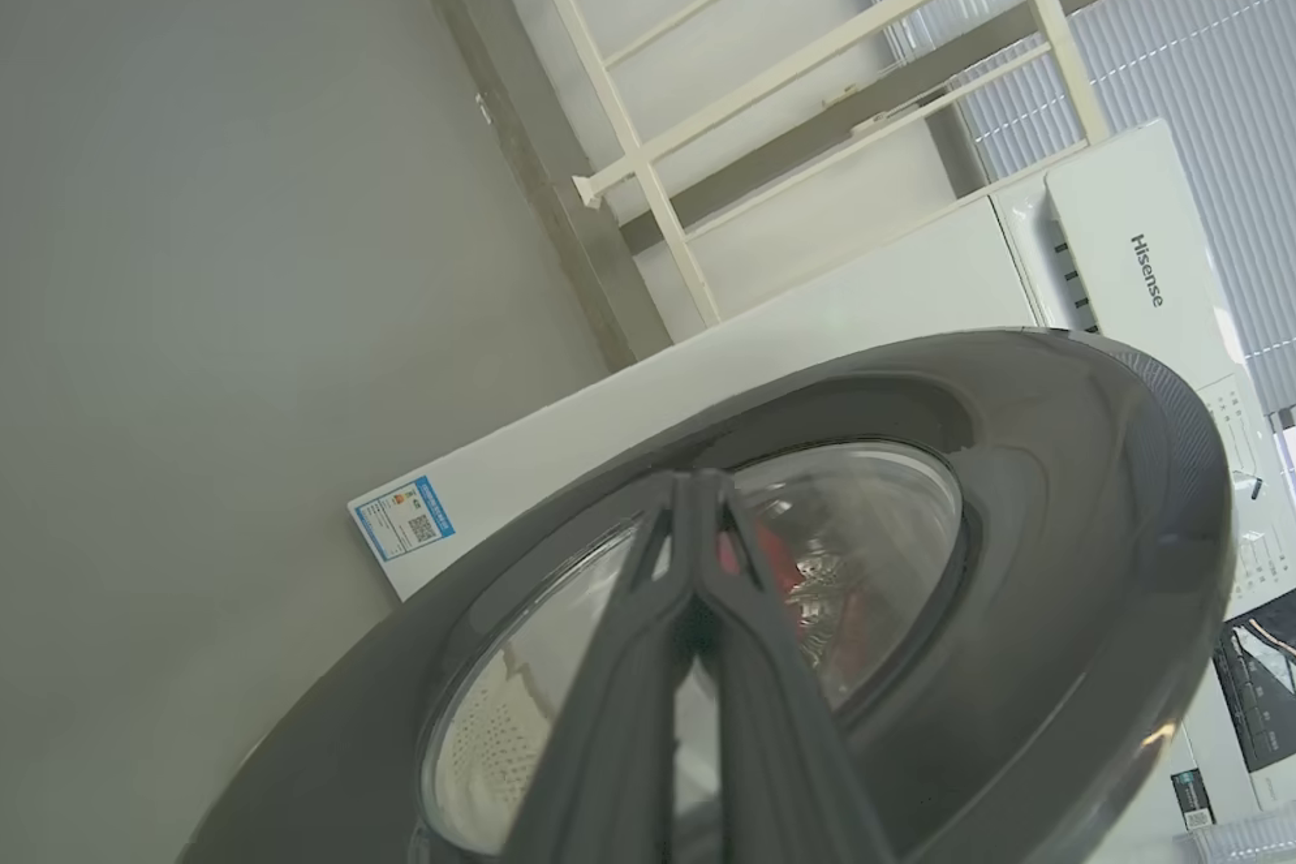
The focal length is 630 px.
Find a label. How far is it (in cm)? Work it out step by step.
Position in the image: (404, 516)
Opposite edges: (391, 491), (417, 548)
Apparent size = sqrt((417 - 391)**2 + (548 - 491)**2) = 63 px
Actual size ~ 6.3 cm
Distance from the camera = focal length * actual size / apparent size = 630 * 6.3 / 63 = 63.0 cm
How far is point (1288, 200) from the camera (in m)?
1.125
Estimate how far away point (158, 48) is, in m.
0.641
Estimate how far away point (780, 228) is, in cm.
127.3
